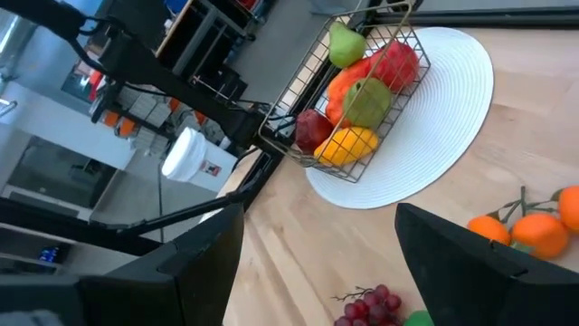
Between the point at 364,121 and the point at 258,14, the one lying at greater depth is the point at 258,14.
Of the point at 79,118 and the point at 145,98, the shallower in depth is the point at 145,98.
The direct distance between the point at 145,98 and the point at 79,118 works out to 333 centimeters.
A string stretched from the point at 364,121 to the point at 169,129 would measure 243 centimeters.
